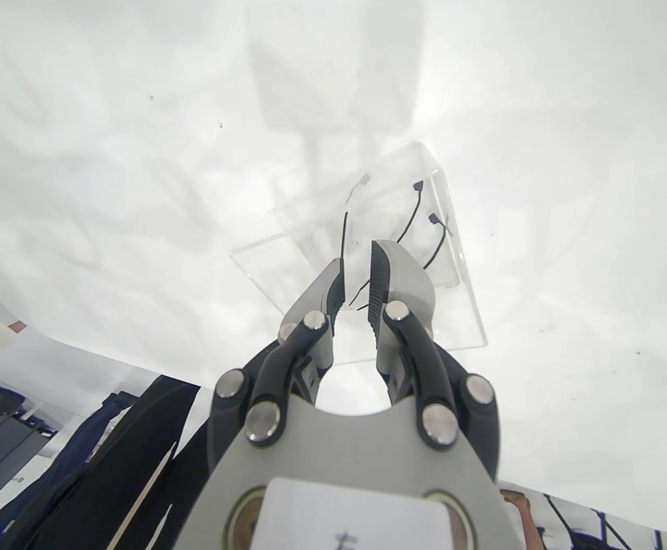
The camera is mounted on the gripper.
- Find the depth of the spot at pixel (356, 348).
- about 19.8 cm
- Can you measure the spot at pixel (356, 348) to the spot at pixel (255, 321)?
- about 8.9 cm
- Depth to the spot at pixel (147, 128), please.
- about 11.5 cm
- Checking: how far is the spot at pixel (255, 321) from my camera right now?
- about 19.6 cm
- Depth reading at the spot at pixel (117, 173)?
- about 13.2 cm
